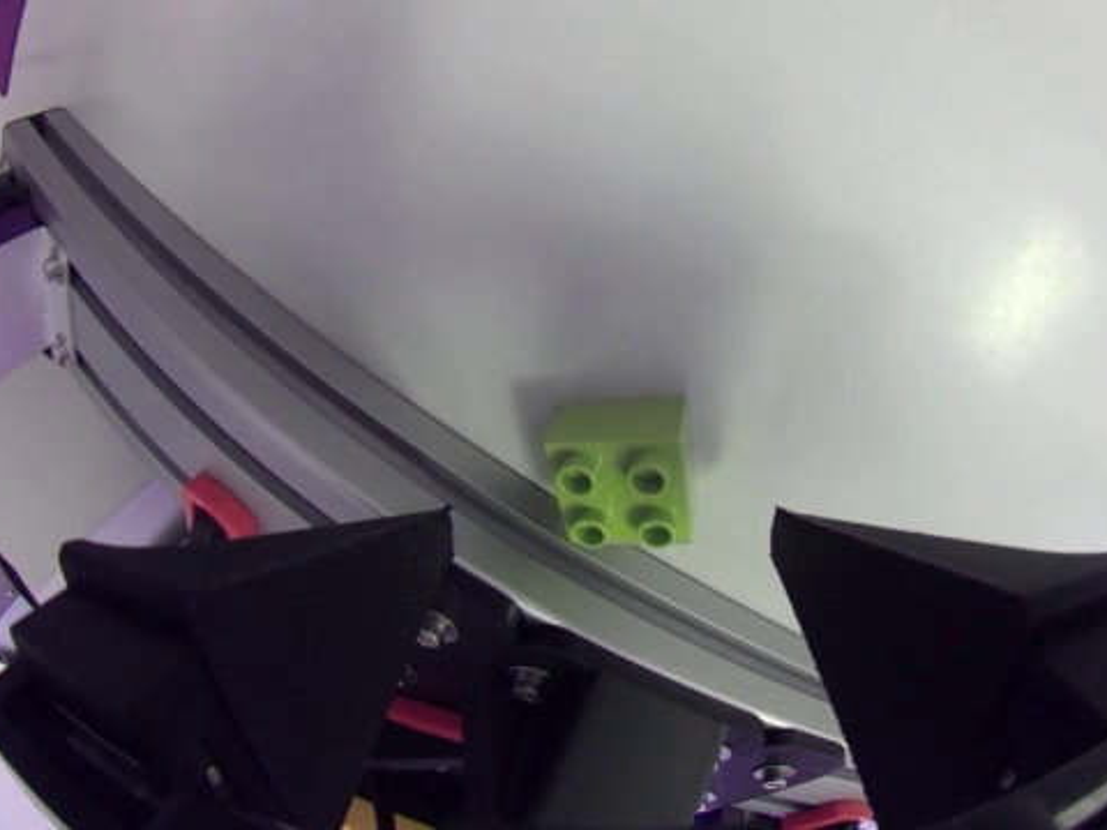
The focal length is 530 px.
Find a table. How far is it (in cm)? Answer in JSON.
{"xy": [870, 231], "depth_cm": 9.9}
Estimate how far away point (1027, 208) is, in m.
0.087
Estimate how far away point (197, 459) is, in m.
0.122
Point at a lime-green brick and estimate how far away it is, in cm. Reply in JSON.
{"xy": [621, 471], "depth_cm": 11.4}
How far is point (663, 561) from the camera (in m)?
0.153
